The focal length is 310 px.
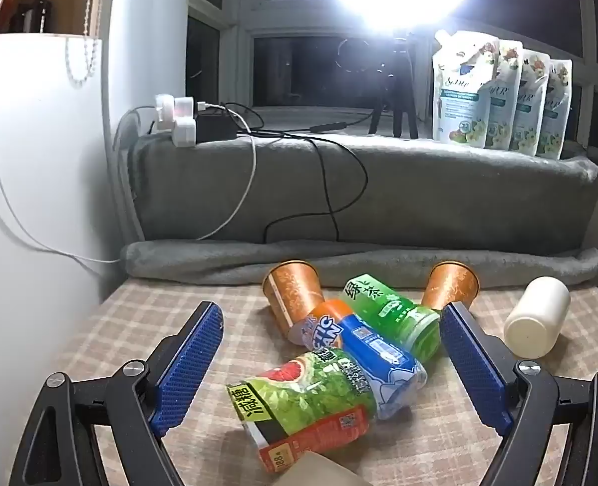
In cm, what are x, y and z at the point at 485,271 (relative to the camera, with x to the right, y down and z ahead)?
(27.9, 4.8, 40.0)

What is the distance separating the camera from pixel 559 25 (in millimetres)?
726

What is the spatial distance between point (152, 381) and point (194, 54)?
103.7cm

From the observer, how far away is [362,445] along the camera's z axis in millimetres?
222

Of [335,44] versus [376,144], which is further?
[335,44]

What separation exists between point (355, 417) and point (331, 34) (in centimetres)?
117.7

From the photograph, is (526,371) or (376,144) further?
(376,144)

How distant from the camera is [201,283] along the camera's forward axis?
1.444 ft

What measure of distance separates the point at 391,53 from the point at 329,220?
303mm

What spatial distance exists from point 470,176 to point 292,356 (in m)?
0.347

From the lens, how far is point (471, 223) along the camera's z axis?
42.3 centimetres

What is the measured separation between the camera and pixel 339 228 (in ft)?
1.471

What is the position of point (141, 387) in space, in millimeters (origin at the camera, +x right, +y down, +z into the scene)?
(-43, 39, 68)

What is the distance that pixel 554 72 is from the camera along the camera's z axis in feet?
1.293

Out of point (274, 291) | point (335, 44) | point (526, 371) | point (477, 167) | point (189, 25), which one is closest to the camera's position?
point (526, 371)

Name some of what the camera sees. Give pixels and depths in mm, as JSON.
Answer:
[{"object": "grapefruit-labelled bottle", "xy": [308, 408], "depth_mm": 189}, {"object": "blue-labelled bottle", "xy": [363, 349], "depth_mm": 255}, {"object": "grey blanket roll", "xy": [363, 261], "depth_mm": 422}, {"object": "green tea bottle", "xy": [395, 314], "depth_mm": 297}]

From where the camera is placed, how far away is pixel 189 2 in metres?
0.581

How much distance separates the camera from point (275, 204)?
44.4 centimetres
